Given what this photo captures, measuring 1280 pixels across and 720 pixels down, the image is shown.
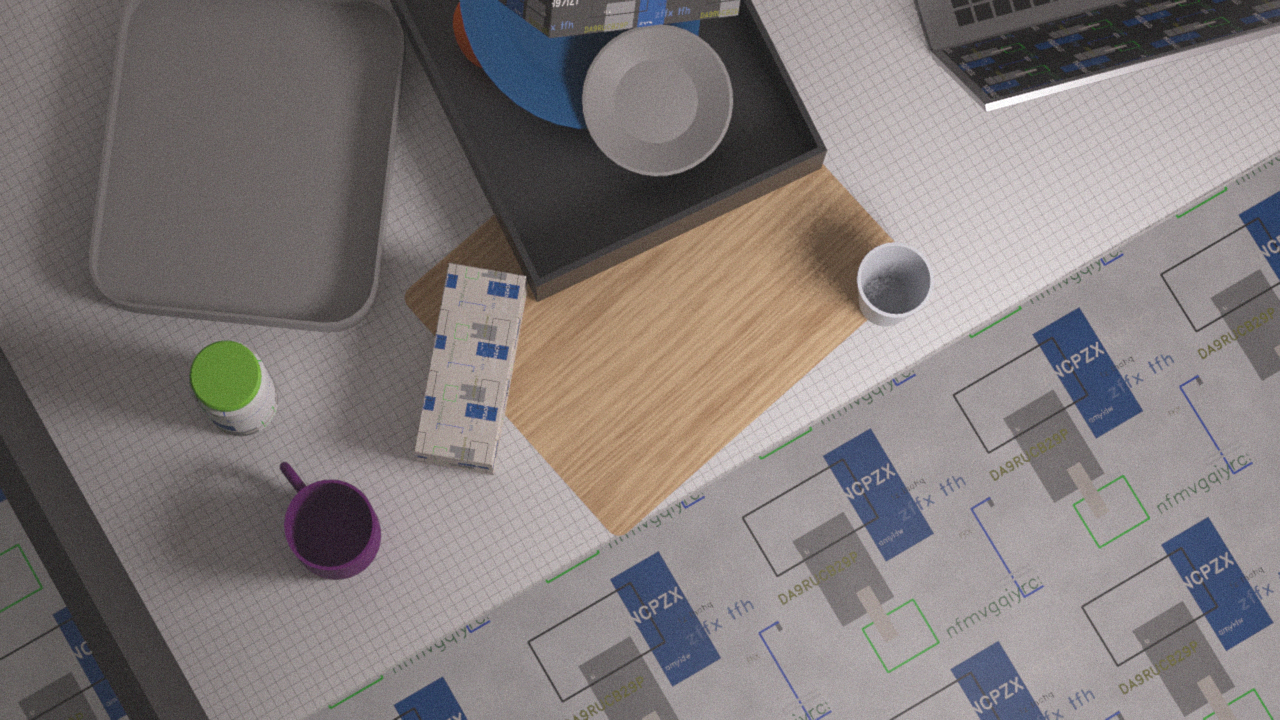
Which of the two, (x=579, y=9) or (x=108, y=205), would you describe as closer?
(x=579, y=9)

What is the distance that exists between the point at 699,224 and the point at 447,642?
0.76m

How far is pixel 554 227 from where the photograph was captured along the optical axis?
2998 millimetres

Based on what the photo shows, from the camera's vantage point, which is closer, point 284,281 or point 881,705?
point 284,281

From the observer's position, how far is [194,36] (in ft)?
9.92

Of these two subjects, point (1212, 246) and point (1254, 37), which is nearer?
point (1254, 37)

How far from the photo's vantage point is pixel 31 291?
298.0cm

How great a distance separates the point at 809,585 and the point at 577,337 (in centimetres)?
69.7

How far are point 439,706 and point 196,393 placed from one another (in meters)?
0.82

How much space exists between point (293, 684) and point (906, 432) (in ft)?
3.12

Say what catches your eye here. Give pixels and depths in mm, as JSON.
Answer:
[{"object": "mug", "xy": [331, 527], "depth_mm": 2944}, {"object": "tray", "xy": [249, 160], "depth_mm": 3003}]

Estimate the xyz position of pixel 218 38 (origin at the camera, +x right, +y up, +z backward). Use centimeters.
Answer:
(-40.3, 30.7, -302.3)

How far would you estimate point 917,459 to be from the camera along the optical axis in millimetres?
3600

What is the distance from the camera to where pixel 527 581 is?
2.94m

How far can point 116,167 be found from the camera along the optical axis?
3.00m

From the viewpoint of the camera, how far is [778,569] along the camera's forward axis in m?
3.58

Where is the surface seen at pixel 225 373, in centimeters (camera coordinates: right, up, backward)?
(-36.9, -1.2, -282.0)

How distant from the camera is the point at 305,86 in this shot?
3.02 metres
